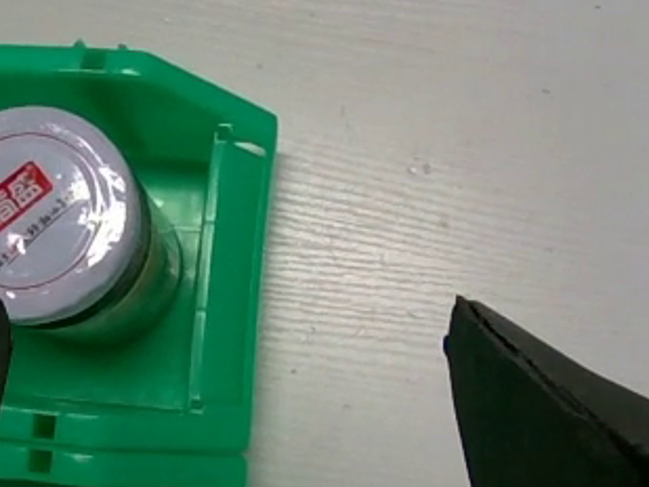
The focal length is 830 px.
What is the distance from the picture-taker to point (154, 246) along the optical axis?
0.26 meters

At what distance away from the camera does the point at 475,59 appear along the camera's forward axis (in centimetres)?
33.7

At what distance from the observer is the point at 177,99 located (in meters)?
0.26

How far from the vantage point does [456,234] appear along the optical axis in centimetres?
32.3

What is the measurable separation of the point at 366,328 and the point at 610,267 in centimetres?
9.6

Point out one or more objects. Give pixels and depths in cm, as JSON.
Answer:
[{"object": "silver lid", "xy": [34, 217], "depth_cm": 21.9}]

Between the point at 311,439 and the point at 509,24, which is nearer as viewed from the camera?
the point at 311,439

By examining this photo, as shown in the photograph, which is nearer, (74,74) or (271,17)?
(74,74)

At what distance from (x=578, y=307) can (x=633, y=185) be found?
0.176 ft

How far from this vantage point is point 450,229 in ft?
1.06

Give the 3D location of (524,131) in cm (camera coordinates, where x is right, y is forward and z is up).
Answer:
(7.9, 33.2, 4.5)

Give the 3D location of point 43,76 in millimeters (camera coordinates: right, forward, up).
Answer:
(-88, 251, 52)

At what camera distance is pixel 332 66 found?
0.34 m

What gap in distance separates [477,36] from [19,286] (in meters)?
0.21

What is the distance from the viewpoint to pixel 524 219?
12.79 inches

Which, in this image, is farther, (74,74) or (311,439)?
(311,439)

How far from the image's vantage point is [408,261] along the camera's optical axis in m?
0.32

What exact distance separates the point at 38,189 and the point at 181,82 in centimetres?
6.2
